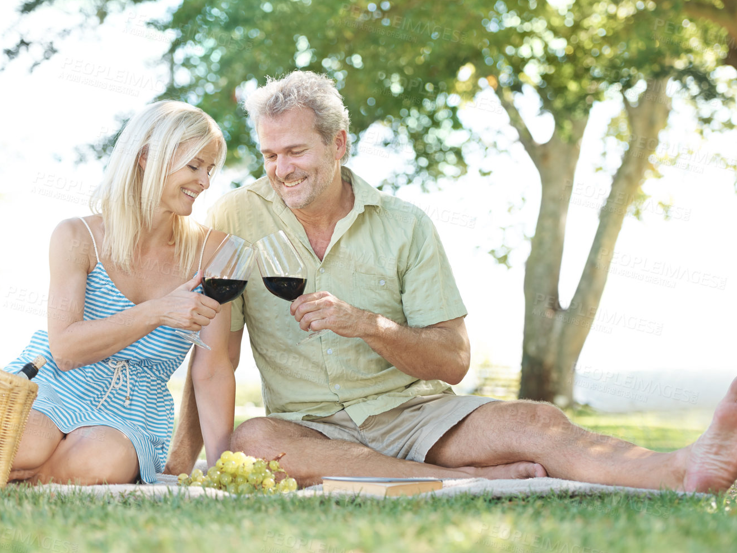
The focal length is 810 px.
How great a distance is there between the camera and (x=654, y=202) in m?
13.7

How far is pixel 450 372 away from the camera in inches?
144

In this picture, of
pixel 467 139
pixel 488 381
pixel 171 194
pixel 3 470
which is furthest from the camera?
pixel 488 381

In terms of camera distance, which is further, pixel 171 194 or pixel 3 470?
pixel 171 194

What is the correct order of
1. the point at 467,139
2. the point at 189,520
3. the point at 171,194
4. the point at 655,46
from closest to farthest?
the point at 189,520
the point at 171,194
the point at 655,46
the point at 467,139

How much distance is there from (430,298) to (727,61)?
7123mm

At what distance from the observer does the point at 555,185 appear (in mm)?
12590

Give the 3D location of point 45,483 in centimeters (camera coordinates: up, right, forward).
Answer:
(-81, -127, 316)

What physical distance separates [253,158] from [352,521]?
310 inches

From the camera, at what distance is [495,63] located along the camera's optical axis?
10.4 m

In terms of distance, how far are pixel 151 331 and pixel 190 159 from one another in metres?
0.75

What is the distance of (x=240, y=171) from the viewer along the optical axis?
1010cm

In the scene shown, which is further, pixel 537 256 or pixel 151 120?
pixel 537 256

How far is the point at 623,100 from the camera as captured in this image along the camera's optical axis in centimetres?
1189

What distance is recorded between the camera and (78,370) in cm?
352

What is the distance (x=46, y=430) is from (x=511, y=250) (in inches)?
406

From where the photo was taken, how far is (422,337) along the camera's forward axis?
3537mm

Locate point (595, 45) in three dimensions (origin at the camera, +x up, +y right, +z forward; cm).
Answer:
(311, 306, 1096)

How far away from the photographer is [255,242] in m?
3.73

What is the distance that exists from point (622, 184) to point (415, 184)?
3.79m

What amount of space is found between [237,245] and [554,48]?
8868 mm

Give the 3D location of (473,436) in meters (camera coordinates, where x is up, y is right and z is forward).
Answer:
(-0.68, 0.45, 3.48)

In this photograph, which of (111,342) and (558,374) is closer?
(111,342)
